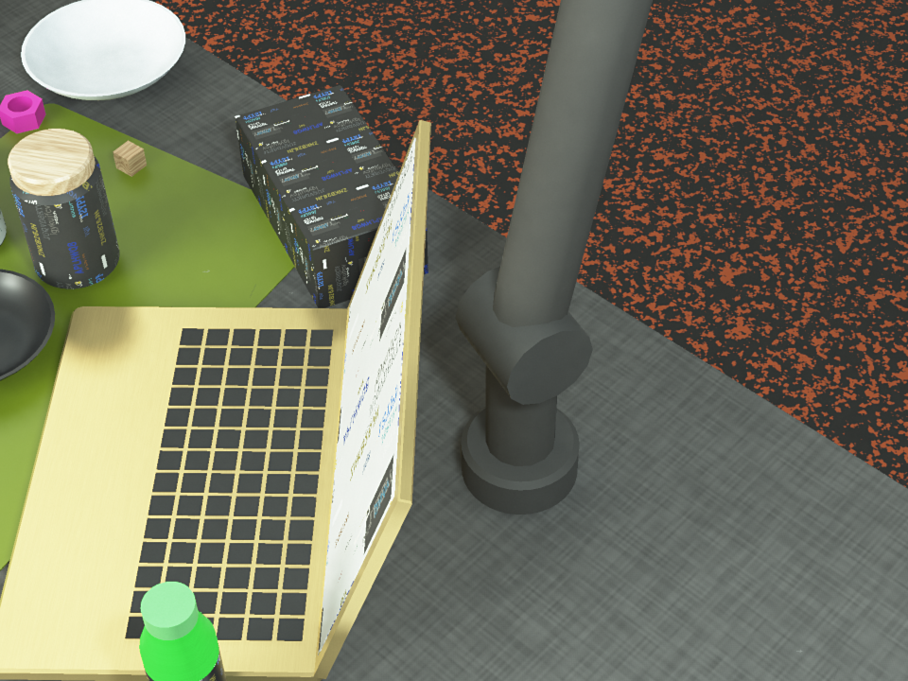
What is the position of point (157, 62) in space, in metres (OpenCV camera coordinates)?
(-0.259, -0.242, 1.405)

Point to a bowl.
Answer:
(103,48)

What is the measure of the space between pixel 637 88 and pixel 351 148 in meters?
1.560

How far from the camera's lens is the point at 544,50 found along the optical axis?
279.6cm

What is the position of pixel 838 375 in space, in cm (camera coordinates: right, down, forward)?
(54.6, 4.9, 228.9)

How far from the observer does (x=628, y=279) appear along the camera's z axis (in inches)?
95.33

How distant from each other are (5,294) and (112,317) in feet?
0.290

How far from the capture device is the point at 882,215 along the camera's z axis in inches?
98.76

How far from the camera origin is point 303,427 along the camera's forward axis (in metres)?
1.120

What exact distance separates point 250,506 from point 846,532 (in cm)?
39.7

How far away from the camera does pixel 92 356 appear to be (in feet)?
3.829

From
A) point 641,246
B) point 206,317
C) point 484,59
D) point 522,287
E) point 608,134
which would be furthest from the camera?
point 484,59

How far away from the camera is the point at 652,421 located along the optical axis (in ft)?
3.730

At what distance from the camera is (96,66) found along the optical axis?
1406mm

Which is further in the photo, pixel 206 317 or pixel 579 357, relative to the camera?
pixel 206 317

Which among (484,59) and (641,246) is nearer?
(641,246)

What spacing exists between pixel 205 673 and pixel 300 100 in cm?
52.5

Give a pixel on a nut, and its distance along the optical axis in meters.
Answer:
(22, 112), 1.345 meters

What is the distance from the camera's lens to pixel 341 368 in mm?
1156
